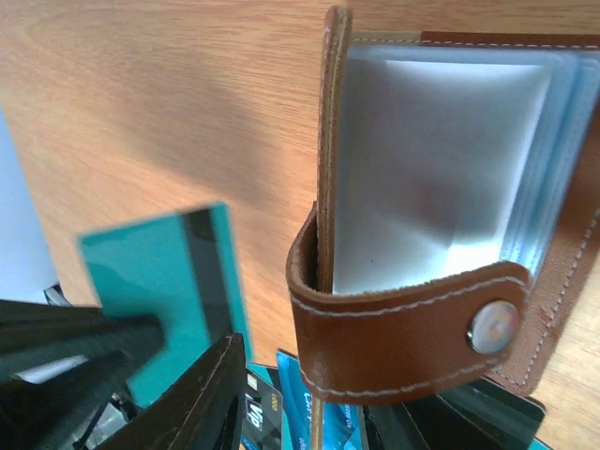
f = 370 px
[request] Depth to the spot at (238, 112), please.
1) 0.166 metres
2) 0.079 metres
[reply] 1
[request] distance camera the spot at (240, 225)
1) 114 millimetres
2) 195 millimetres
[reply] 2
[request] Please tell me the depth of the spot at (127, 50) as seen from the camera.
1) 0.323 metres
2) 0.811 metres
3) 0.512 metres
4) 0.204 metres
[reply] 4
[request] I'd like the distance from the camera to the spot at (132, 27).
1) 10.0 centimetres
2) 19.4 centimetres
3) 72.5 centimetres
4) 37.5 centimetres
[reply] 2
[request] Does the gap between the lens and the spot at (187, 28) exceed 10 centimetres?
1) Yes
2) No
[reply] 1
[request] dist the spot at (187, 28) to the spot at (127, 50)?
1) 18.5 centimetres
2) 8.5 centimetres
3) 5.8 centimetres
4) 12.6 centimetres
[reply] 3
